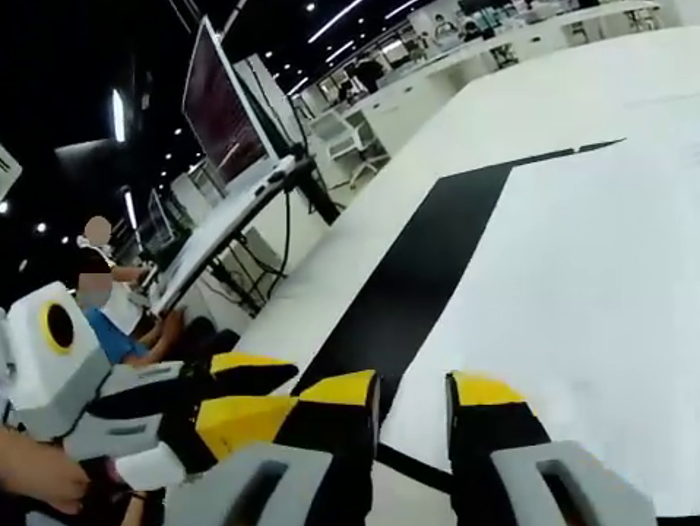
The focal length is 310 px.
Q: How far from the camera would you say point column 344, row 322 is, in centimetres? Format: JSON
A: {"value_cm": 28.0}
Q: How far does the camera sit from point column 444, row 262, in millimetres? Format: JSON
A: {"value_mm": 250}
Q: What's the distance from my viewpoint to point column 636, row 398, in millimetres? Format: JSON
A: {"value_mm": 78}
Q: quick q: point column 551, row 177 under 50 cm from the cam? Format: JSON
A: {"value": true}
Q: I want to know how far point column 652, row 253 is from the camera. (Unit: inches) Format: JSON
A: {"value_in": 4.4}
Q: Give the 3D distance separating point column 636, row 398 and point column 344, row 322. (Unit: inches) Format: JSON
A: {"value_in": 9.3}
